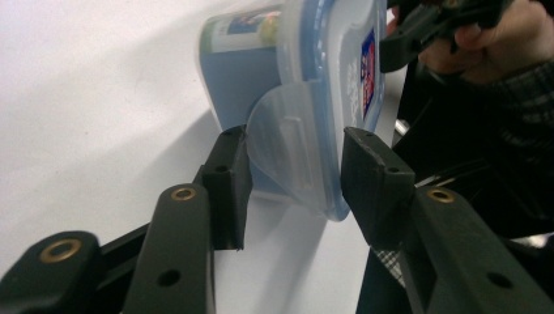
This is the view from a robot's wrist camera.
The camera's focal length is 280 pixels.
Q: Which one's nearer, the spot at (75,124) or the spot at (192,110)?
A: spot at (75,124)
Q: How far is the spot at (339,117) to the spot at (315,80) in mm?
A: 23
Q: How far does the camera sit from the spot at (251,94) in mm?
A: 103
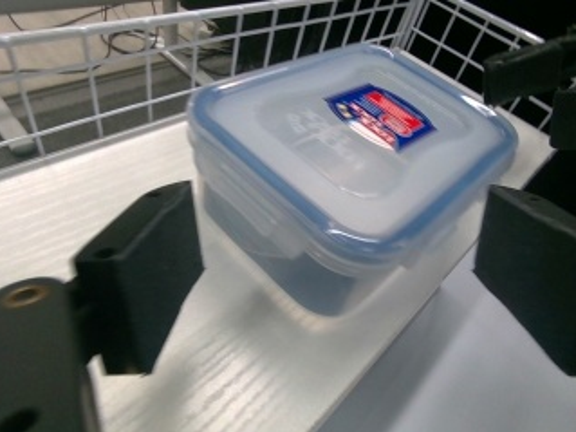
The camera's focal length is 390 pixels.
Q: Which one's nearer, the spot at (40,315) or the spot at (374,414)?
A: spot at (40,315)
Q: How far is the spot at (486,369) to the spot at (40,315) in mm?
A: 409
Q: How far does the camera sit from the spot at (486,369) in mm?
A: 371
